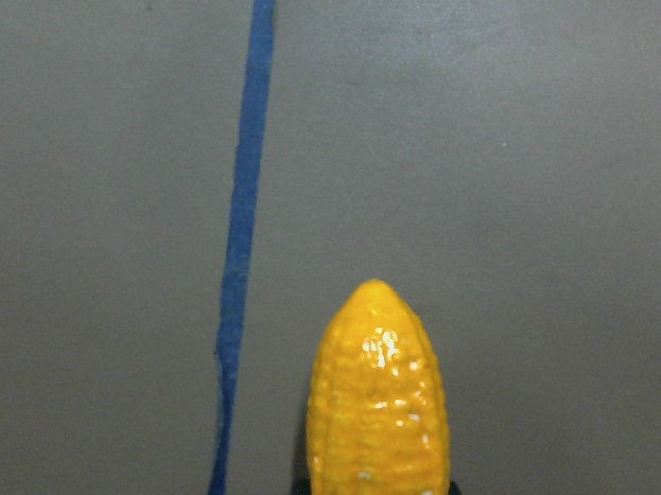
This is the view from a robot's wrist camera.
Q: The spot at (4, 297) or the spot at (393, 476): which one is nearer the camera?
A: The spot at (393, 476)
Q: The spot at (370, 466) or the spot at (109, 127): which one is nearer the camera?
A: The spot at (370, 466)
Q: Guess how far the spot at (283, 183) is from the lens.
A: 19.2 cm
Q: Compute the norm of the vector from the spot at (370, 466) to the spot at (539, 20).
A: 17.3 cm
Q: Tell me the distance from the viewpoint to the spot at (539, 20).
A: 19.0 cm
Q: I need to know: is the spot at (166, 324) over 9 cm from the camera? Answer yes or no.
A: Yes
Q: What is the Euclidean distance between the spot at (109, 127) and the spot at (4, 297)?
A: 7.9 cm
